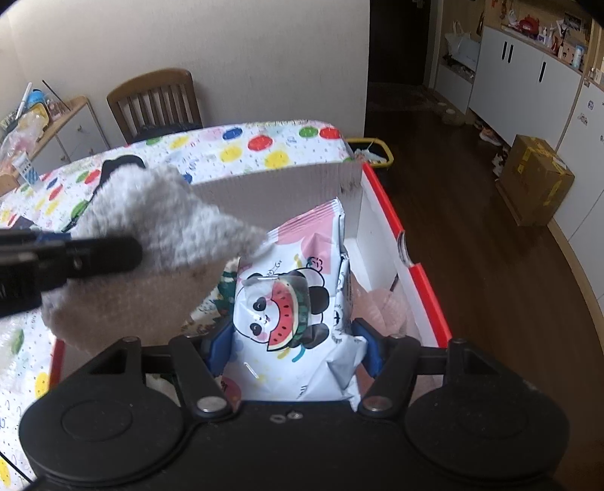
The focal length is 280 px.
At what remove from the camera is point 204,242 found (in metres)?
0.143

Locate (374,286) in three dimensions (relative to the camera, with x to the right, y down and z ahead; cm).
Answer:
(7.7, 2.8, 26.9)

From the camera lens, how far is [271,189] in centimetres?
25.0

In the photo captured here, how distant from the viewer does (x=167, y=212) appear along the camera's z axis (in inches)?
5.26

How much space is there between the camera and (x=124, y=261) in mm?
116

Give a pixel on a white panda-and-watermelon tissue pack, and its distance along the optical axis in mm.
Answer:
(290, 298), 129 mm

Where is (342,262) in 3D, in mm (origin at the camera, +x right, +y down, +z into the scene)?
(22, 2, 132)

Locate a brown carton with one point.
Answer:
[535,177]

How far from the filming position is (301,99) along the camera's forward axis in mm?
1095

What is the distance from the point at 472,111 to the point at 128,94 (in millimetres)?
2483

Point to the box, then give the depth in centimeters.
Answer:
(422, 286), 16.4 centimeters

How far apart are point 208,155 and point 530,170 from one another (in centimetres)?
155.5

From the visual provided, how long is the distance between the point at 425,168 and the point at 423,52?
64.10 inches

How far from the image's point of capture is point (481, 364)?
0.071m

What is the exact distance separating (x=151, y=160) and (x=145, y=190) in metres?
0.421

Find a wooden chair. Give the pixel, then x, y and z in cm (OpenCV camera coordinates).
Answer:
[154, 101], at (-62.3, -68.6, 98.7)

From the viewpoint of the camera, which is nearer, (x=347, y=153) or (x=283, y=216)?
(x=283, y=216)

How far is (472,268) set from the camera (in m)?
1.108

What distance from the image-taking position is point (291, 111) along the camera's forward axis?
113.6cm

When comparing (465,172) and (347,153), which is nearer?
(347,153)

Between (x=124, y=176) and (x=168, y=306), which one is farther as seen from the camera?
(x=168, y=306)
